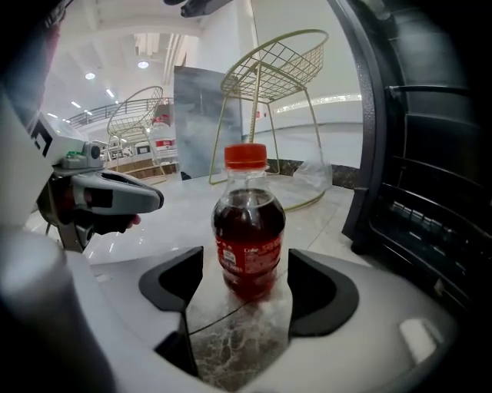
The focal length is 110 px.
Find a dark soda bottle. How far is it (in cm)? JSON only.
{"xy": [248, 217], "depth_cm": 6.7}
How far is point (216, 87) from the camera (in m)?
0.645
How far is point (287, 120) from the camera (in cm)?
55.5
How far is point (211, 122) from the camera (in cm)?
70.3
